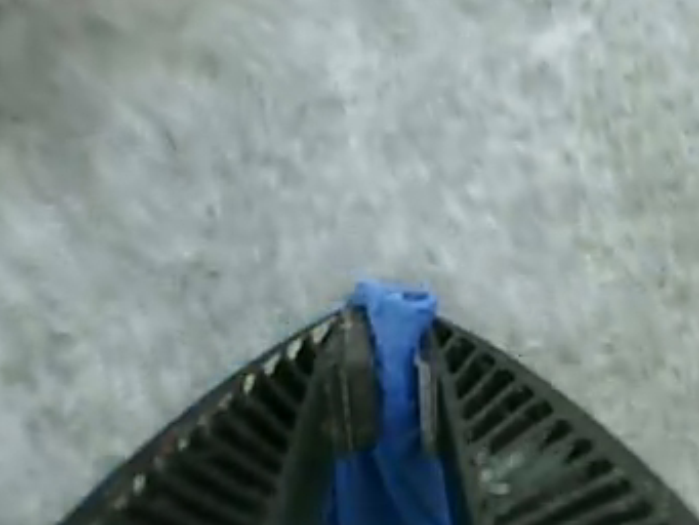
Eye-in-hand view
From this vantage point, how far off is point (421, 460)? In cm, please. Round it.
It's 13 cm away.
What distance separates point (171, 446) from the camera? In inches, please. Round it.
Point (171, 446) sits about 4 in away.
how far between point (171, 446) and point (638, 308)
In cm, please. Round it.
Best guess: 7 cm.
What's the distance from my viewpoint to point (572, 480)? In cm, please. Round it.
It's 9 cm away.
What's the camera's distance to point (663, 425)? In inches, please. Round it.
Its depth is about 6 in.
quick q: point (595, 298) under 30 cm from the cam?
Yes
